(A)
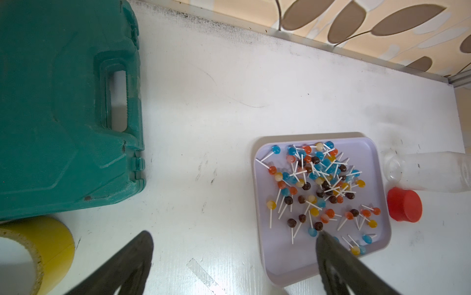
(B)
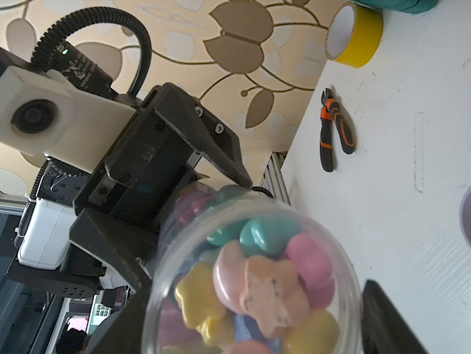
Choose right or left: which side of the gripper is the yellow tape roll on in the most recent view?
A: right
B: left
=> A
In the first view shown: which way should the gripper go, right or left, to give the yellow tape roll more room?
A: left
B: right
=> B
